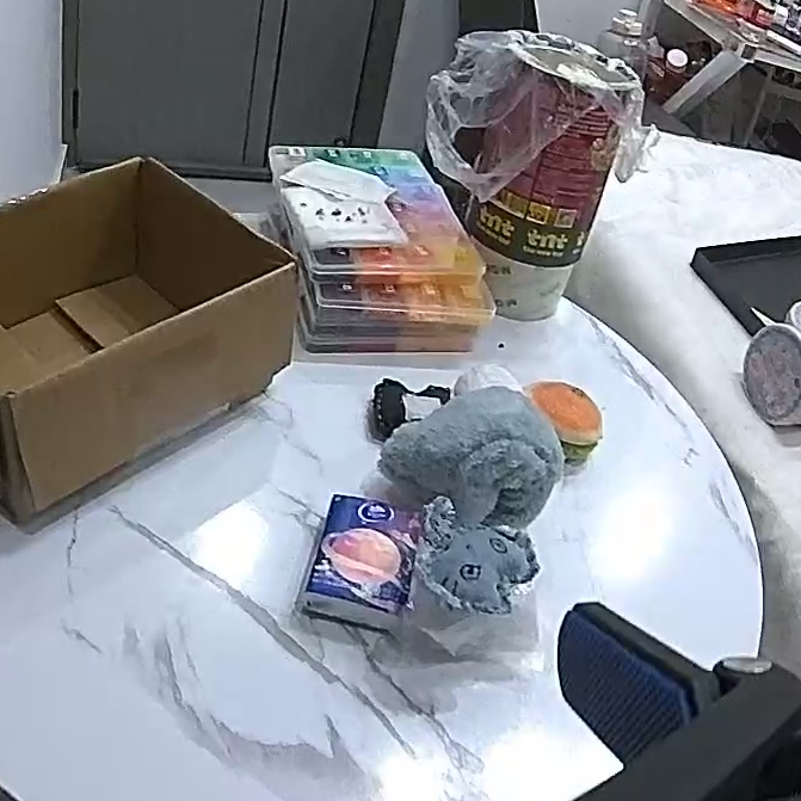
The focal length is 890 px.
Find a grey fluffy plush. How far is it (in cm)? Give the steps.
Position in the image: (482, 449)
Endpoints: (426, 418), (549, 495)
Span in the image = √((549 - 426)² + (495 - 418)²) = 145 px
True span ≈ 8.2 cm
Depth = focal length × true span / span in the image = 890 × 8.2 / 145 = 50.3 cm
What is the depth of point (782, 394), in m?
1.010
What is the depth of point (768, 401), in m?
1.036
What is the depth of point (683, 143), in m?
1.626
